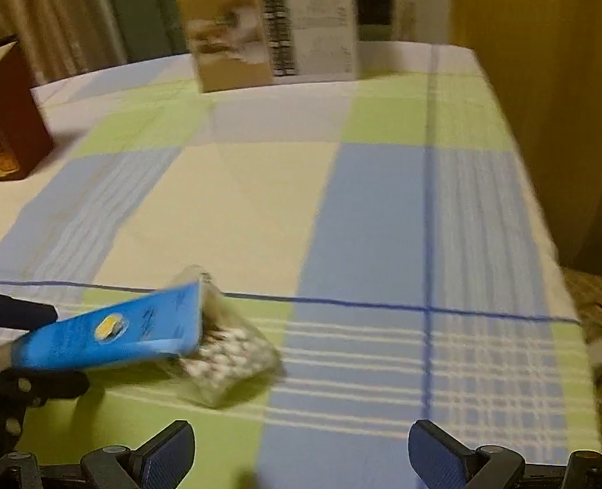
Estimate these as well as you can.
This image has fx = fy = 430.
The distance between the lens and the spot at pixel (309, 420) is 18.7 cm.
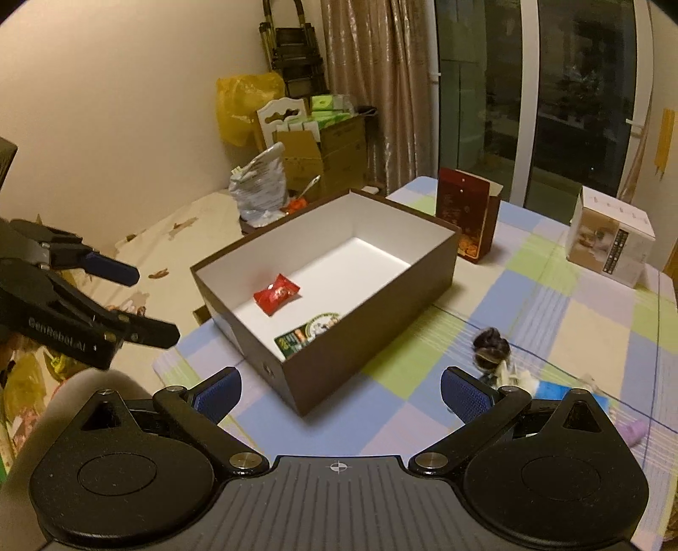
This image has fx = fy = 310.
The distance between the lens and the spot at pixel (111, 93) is 94.3 cm.
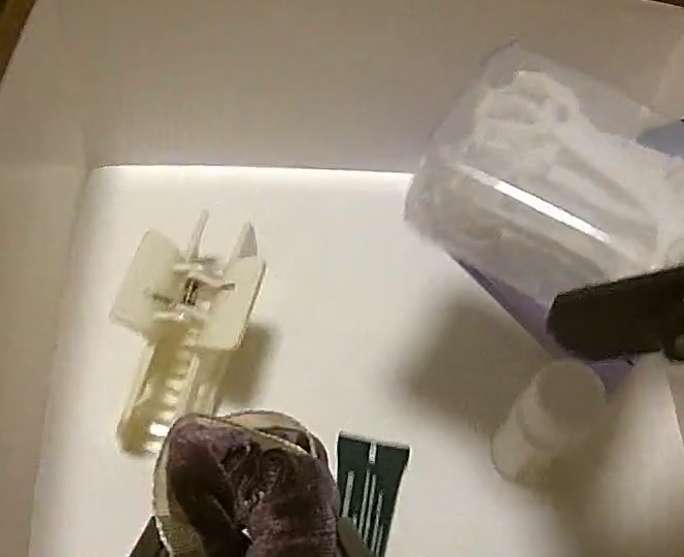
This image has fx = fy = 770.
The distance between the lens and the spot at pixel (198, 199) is 30.1 cm.
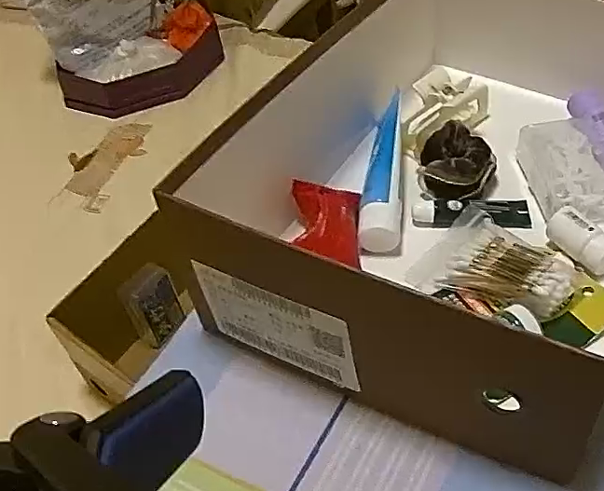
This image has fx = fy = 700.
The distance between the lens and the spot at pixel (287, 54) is 111.8 cm.
